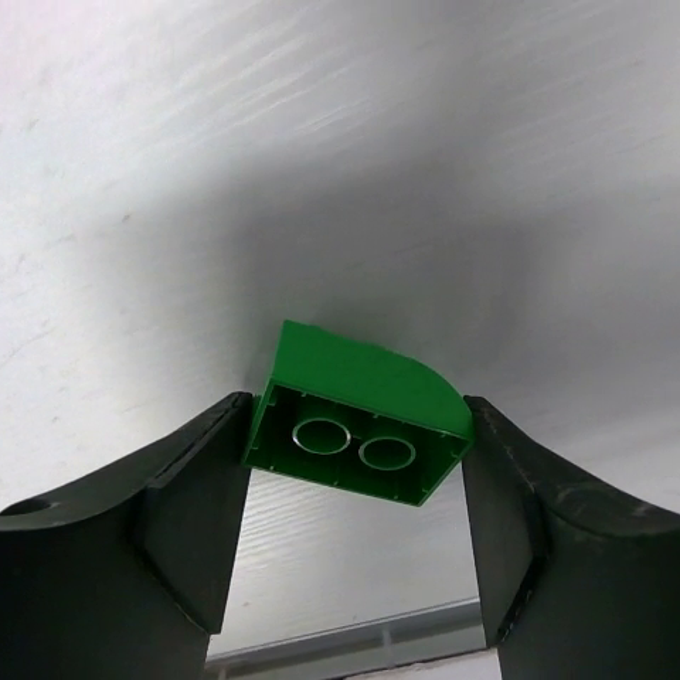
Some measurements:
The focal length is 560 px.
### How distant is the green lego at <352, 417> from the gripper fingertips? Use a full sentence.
Distance from the claw tips to the green lego at <352, 417> is estimated at 0.7 inches.

